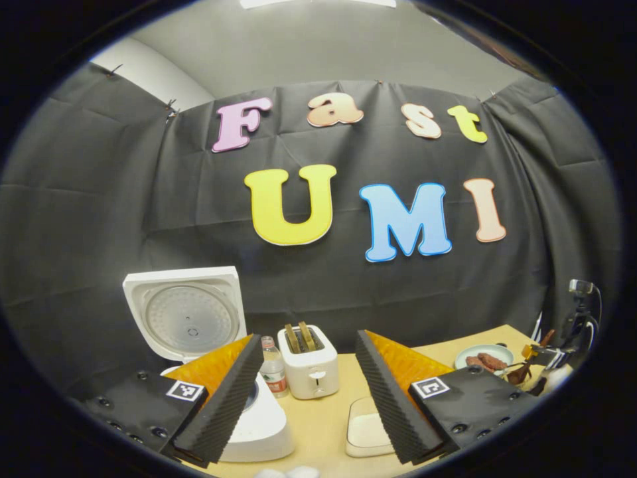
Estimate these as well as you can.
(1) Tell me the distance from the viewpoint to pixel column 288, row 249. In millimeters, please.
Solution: Roughly 794 millimeters
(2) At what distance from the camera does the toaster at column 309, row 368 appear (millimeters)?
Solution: Roughly 421 millimeters
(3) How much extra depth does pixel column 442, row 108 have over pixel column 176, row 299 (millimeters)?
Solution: Roughly 420 millimeters
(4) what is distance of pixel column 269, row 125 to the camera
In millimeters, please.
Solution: Roughly 844 millimeters
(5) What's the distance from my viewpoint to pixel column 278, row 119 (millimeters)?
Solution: Roughly 846 millimeters
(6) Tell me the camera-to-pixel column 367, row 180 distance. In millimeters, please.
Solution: Roughly 792 millimeters
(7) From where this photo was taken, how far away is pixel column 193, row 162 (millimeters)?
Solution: Roughly 823 millimeters
